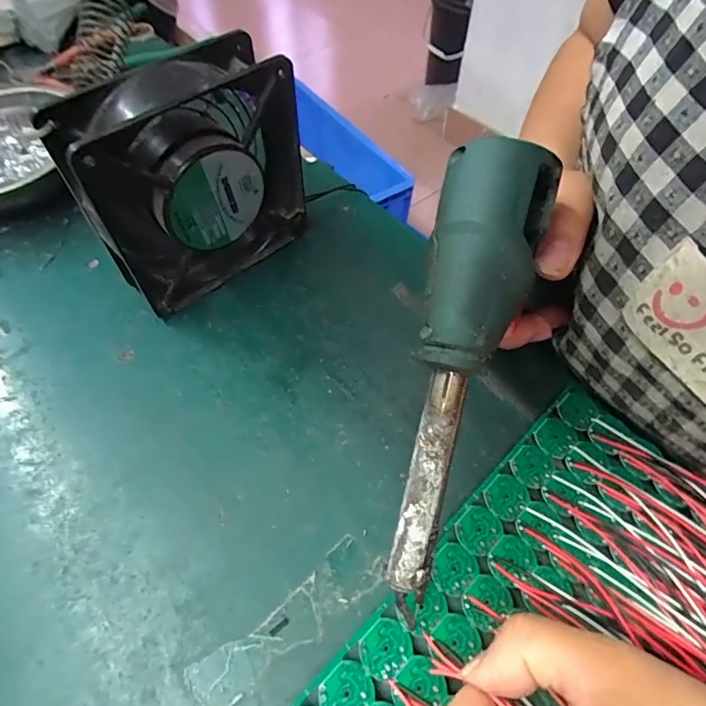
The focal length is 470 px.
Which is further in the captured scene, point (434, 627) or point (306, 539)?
point (306, 539)

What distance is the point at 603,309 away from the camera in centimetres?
20.6

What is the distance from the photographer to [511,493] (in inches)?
8.86

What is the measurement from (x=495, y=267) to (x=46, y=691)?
241 mm

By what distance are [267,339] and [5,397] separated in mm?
147

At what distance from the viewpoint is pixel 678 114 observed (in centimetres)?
16.3

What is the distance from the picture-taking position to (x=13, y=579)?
212 mm

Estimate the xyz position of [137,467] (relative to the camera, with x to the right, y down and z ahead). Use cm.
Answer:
(-11.0, 5.9, 24.1)

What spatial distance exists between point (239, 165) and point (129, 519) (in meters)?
0.188

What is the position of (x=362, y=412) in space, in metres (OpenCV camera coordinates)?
(0.005, 0.033, 0.258)

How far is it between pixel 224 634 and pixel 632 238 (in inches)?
9.10

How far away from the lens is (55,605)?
0.675ft

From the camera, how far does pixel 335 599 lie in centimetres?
20.7

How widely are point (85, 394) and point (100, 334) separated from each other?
1.69 inches

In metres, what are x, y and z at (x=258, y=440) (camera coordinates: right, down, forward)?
(-0.050, 0.046, 0.250)

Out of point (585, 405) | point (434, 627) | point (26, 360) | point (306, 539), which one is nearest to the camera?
point (434, 627)

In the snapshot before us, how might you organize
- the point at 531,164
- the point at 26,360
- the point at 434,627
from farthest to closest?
1. the point at 26,360
2. the point at 434,627
3. the point at 531,164

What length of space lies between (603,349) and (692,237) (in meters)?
0.064

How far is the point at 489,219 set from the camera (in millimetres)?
164

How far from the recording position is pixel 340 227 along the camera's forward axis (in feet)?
1.117

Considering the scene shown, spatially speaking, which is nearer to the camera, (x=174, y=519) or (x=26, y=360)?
(x=174, y=519)

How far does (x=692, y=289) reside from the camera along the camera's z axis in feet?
0.531

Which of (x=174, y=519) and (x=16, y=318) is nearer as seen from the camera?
(x=174, y=519)
